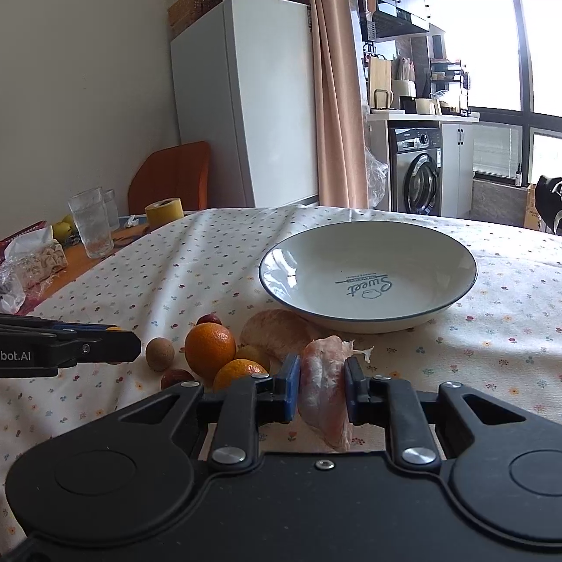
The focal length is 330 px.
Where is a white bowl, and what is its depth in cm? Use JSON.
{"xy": [357, 276], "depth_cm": 34.6}
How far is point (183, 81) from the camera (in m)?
1.123
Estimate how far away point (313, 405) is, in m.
0.117
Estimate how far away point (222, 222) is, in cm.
58.6
